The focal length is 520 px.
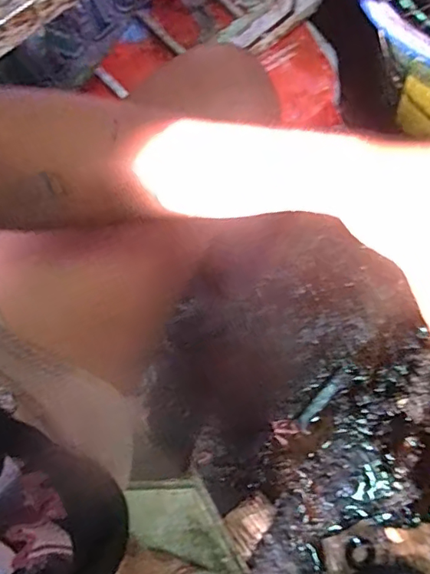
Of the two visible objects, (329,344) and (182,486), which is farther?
(329,344)

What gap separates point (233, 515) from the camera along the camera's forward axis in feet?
2.549

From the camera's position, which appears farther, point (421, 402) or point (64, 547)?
point (421, 402)

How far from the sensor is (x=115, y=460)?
510 mm

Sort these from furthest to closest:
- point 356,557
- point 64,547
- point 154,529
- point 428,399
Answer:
point 428,399
point 356,557
point 154,529
point 64,547

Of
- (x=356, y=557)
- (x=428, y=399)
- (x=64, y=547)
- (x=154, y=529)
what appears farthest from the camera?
(x=428, y=399)

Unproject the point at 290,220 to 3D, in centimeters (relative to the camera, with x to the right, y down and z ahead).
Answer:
(13.8, -11.2, 90.2)

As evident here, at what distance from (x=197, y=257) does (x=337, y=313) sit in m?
0.259

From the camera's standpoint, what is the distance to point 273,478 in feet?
2.617

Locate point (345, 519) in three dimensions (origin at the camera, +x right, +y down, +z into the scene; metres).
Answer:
(0.204, 0.361, 0.763)

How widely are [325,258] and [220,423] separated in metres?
0.336

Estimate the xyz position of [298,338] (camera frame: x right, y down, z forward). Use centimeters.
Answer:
(14.8, 9.1, 86.9)

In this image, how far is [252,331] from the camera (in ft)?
2.867

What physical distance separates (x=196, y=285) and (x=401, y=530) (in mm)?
505

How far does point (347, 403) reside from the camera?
0.823 metres

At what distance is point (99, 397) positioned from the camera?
47.5cm

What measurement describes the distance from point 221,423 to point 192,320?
0.574ft

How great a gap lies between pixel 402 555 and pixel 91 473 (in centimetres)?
54.1

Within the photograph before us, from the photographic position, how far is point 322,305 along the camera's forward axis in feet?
2.894

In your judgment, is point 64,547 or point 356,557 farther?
point 356,557

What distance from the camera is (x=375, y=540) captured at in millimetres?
741

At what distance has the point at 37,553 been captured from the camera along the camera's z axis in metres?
0.303

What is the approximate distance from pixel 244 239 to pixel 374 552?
1.755 ft
